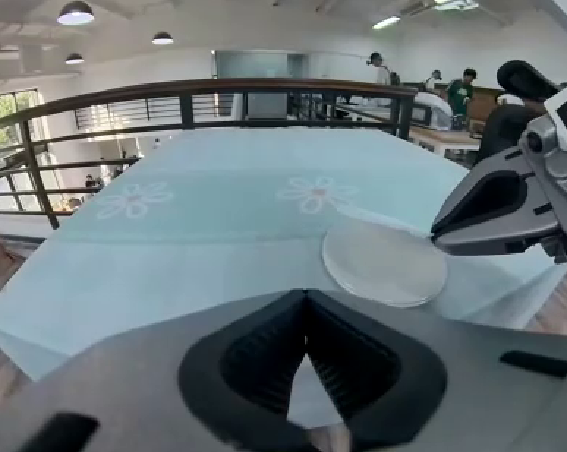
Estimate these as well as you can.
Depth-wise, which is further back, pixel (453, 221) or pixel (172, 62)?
pixel (172, 62)

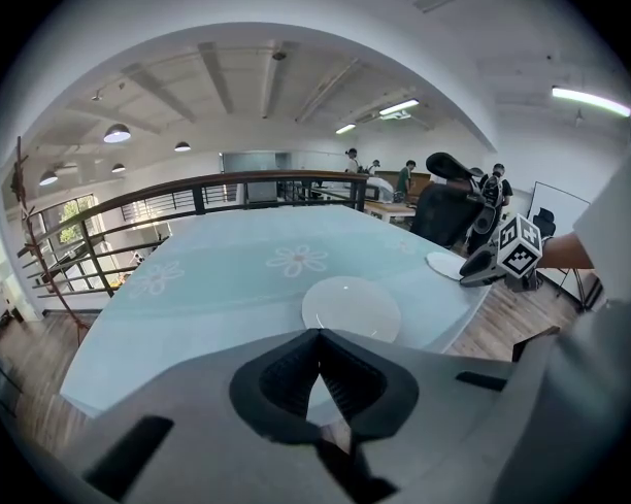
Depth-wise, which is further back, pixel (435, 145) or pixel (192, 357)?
pixel (435, 145)

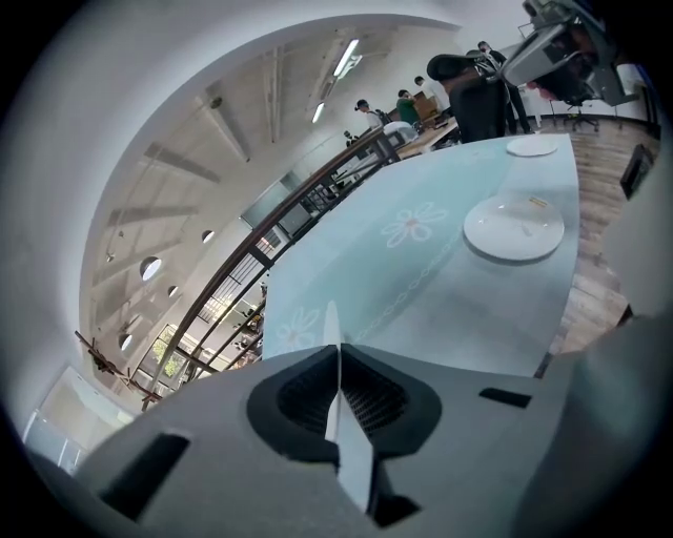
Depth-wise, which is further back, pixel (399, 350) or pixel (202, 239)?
pixel (202, 239)

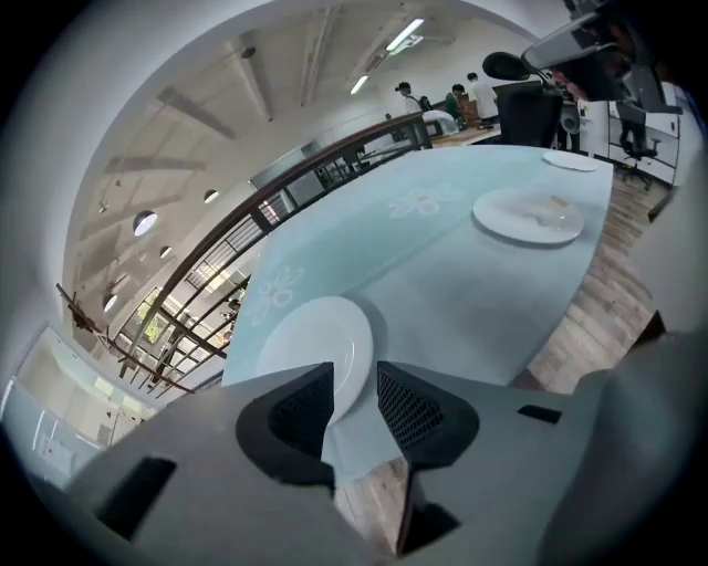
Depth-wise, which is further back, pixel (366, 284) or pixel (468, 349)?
pixel (366, 284)

